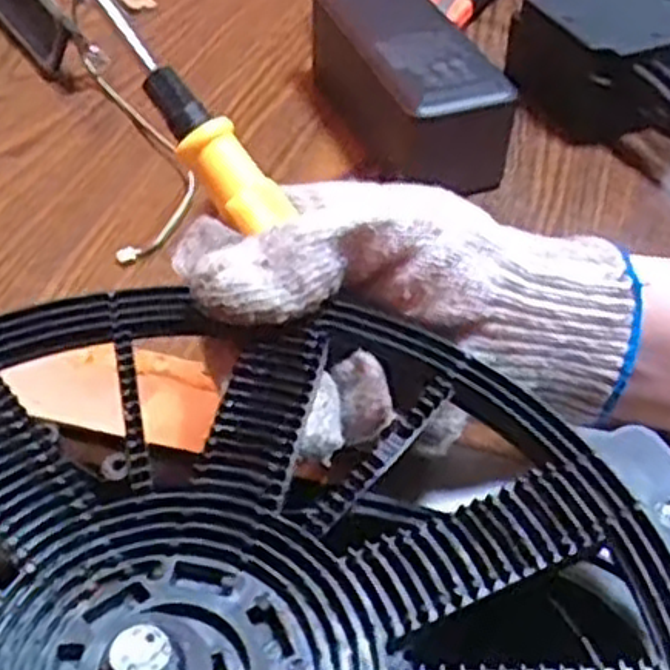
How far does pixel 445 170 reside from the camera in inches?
17.72

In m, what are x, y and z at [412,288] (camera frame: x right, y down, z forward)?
(0.022, -0.013, 0.274)

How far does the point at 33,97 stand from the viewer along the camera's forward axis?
495 mm

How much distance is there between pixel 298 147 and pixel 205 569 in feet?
0.965

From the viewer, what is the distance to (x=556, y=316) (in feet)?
0.939

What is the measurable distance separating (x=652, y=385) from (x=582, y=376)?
1.05 inches

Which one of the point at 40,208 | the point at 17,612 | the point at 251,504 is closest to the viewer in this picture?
the point at 17,612

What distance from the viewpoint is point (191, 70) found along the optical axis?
53.9cm

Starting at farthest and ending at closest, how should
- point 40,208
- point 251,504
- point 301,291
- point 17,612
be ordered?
point 40,208, point 301,291, point 251,504, point 17,612

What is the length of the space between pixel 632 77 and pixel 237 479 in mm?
312

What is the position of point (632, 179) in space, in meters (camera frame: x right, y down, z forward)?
(0.143, -0.075, 0.459)

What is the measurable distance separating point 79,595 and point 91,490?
28mm

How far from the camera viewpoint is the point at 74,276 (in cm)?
40.1

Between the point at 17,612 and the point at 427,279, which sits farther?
the point at 427,279

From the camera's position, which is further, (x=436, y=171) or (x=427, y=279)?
(x=436, y=171)

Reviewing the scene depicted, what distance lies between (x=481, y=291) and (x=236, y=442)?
0.084 m

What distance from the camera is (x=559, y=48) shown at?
470 millimetres

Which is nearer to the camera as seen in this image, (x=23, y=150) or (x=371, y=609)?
(x=371, y=609)

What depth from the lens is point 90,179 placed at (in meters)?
0.445

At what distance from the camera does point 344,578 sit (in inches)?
8.64

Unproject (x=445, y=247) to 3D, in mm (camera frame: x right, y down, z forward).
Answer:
(32, -25, 271)

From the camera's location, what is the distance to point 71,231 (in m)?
0.423

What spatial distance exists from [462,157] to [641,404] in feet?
0.592
